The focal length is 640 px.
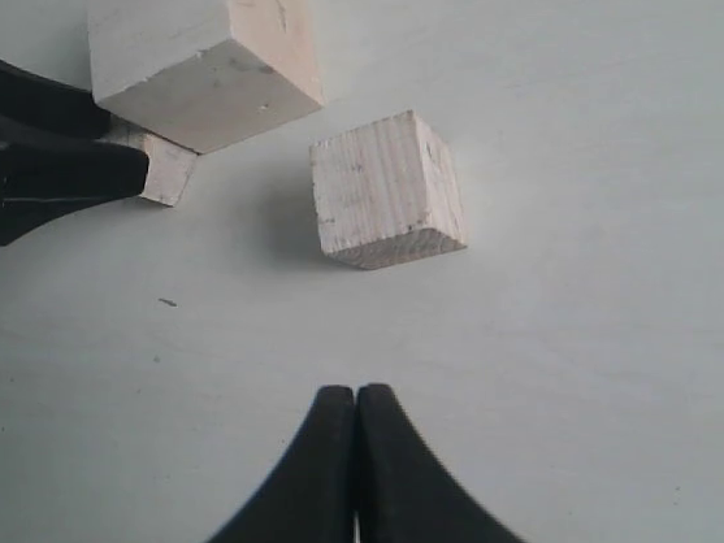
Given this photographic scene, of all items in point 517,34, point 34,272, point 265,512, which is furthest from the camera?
point 34,272

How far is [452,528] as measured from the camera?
73mm

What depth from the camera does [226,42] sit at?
27.1cm

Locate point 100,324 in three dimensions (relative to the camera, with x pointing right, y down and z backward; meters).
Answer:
(-0.156, 0.031, -0.383)

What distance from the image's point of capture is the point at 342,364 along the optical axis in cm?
31.1

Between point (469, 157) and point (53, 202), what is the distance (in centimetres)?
19.1

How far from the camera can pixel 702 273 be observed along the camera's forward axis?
25.2 centimetres

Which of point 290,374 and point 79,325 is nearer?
point 290,374

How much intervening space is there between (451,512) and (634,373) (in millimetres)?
204

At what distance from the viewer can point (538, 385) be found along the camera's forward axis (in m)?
0.271

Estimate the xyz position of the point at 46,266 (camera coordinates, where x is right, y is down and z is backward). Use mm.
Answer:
(-203, -3, -409)

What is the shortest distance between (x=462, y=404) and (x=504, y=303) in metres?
0.048

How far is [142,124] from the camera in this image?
1.063 ft

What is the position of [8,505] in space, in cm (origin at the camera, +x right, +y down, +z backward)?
(-21.6, 14.3, -39.4)

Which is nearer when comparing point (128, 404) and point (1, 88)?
point (1, 88)

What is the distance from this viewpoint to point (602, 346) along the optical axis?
0.263 meters

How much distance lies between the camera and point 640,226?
0.863 ft

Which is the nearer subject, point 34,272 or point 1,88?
point 1,88

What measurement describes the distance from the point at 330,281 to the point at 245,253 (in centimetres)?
5.5

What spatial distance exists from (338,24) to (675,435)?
251 mm

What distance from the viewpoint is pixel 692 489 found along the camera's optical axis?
0.800ft

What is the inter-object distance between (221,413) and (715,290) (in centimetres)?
23.6

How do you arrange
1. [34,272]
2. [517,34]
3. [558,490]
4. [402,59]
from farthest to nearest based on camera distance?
1. [34,272]
2. [402,59]
3. [517,34]
4. [558,490]
